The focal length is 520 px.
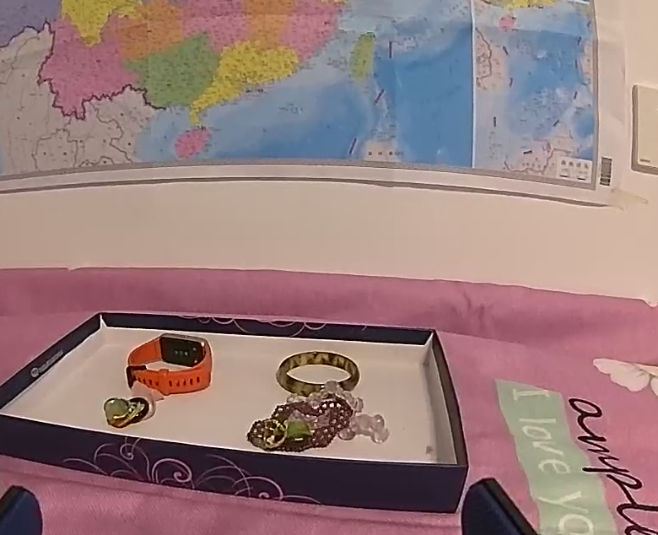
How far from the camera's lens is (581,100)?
18.26 inches

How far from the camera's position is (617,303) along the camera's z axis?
1.618ft

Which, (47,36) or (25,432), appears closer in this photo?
(25,432)

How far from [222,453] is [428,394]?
18.2cm

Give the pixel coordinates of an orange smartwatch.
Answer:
(172, 364)

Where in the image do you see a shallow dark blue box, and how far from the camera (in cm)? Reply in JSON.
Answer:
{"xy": [246, 476], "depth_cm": 25.0}

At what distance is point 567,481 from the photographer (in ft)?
0.88

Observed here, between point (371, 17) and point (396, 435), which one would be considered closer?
point (396, 435)

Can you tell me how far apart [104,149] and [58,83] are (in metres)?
0.10

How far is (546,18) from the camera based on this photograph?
17.58 inches

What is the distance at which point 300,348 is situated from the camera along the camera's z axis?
0.42 metres

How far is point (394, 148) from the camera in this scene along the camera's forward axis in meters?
0.49

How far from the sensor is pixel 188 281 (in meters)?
0.52

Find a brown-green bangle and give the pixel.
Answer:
(318, 372)

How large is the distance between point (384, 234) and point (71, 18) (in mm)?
416

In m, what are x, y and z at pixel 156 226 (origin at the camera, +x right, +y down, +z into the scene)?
(-0.183, -0.047, 0.532)

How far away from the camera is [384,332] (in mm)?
421

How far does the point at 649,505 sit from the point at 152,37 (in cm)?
57.9

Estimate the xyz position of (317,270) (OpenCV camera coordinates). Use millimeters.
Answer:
(-12, 3, 529)

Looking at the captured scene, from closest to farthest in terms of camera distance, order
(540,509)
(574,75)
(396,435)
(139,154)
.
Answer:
(540,509) → (396,435) → (574,75) → (139,154)
